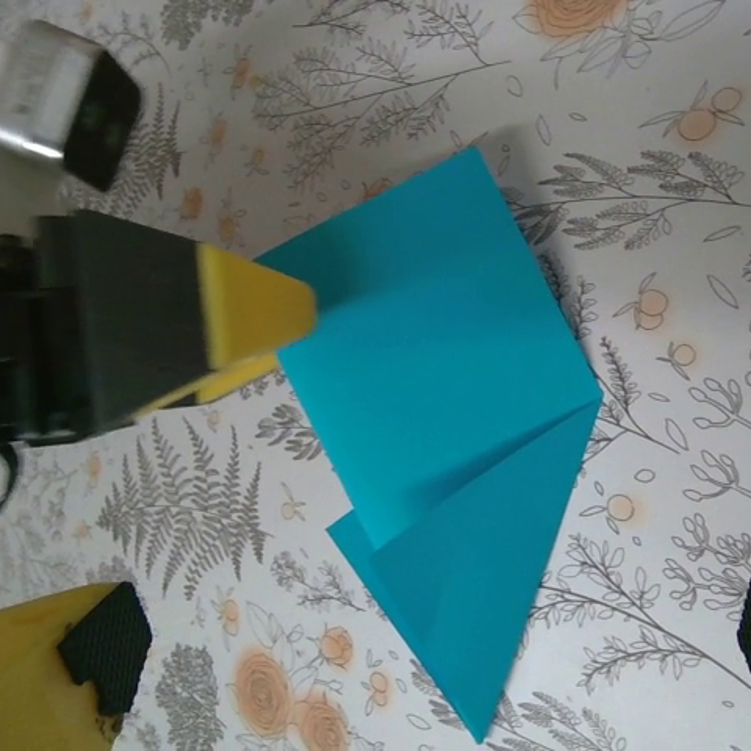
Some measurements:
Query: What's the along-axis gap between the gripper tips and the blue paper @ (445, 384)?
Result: 12.6 centimeters
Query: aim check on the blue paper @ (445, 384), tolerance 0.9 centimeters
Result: no
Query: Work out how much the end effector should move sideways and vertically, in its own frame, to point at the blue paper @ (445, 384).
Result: 0.2 centimeters right; 2.3 centimeters down
